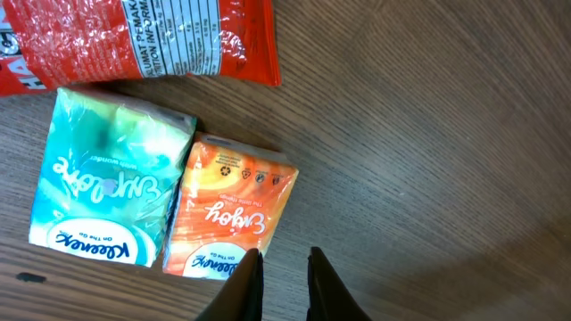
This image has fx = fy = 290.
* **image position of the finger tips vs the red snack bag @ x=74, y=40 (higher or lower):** lower
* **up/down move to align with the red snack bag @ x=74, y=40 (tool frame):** up: 0.066 m
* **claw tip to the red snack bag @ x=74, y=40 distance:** 0.102 m
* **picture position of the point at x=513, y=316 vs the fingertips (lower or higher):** lower
